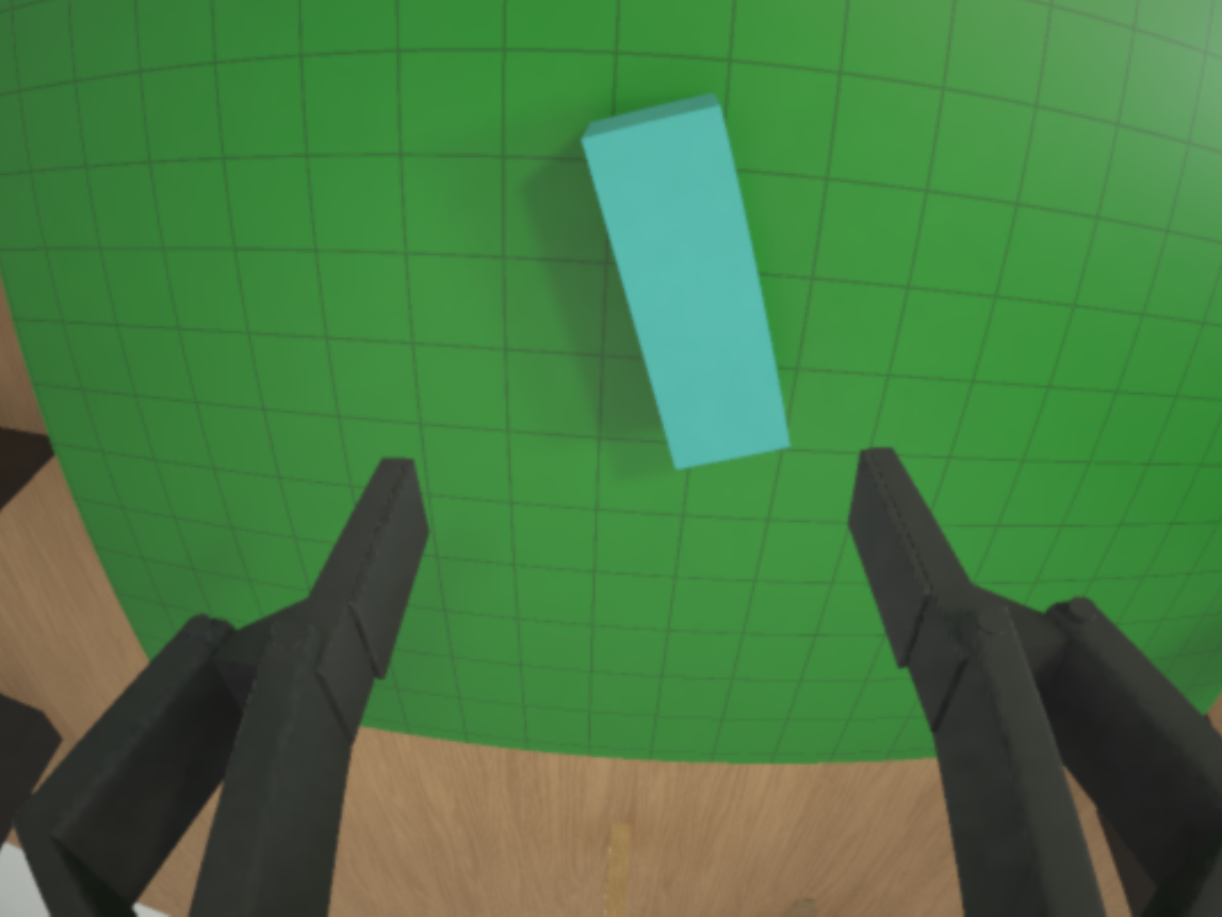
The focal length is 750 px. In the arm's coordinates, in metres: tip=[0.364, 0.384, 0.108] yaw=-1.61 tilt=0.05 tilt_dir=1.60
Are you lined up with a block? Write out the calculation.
Block: pixel (689, 277)
Going straight down, the gripper lands at: (649, 282)
Gap right in the image ≈ 0.013 m
Gap up in the image ≈ 0.003 m
Image right, in the arm's axes = (cos(yaw), sin(yaw)) = (cos(-1.61), sin(-1.61)) = (-0.039, -0.999)
Image up, in the arm's axes = (-sin(yaw), cos(yaw)) = (0.999, -0.039)
Move = gap right · image right + gap up · image up = 0.013 · (-0.039, -0.999) + 0.003 · (0.999, -0.039) = (0.002, -0.013) m
New position = tip + move = (0.364, 0.384) + (0.002, -0.013) = (0.366, 0.371) m
Distance to move = √(0.002² + (-0.013)²) = 0.013 m
Lined up (within 0.02 m)? 0.013 < 0.02, so yes
